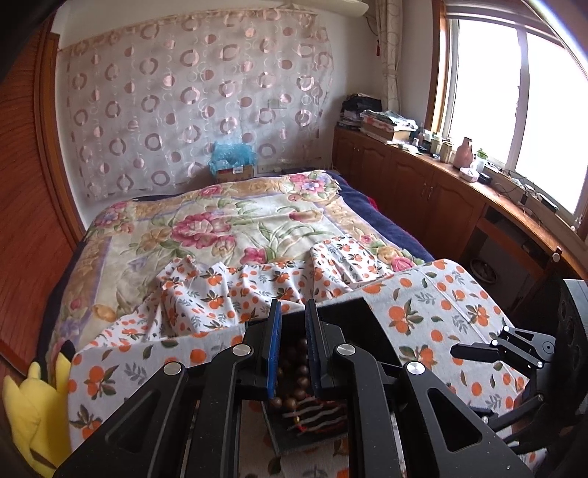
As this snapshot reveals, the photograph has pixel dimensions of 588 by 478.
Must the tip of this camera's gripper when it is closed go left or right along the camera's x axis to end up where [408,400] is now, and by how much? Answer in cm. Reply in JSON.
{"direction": "right", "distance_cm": 3.8}

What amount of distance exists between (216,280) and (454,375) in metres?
0.597

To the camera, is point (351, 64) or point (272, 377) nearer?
point (272, 377)

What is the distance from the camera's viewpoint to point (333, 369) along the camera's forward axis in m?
0.072

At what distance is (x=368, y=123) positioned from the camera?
1.519 metres

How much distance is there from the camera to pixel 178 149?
1.502 meters

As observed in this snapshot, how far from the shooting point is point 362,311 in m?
0.227

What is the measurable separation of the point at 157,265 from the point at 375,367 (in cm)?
82.2

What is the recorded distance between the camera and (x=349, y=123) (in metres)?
1.783

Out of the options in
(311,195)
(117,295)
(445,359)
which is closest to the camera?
(445,359)

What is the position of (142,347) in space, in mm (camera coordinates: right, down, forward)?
(-187, 120, 214)

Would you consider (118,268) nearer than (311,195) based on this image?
Yes

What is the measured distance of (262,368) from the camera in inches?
2.89

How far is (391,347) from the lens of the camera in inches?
7.27

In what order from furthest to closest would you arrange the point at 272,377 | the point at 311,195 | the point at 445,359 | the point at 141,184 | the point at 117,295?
the point at 141,184 → the point at 311,195 → the point at 117,295 → the point at 445,359 → the point at 272,377

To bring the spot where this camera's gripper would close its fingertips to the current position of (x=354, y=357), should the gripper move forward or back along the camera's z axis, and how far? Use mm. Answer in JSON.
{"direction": "back", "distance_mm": 58}

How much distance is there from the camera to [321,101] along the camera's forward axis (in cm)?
167.3

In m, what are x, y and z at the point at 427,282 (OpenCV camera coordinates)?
(0.221, 0.053, 0.325)

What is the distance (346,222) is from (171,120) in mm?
1495

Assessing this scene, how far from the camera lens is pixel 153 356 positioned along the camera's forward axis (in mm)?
209

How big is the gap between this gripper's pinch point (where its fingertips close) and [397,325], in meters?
0.205

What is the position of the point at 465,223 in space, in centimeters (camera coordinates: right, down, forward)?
(98.7, -15.6, 101.6)

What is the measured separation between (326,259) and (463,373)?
0.566 meters

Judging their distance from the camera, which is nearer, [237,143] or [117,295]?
[117,295]

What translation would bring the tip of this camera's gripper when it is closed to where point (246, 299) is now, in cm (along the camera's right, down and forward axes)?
(-12.8, 9.8, 46.7)

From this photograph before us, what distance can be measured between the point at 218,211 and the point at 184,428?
1045 mm

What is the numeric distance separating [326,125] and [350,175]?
533 mm
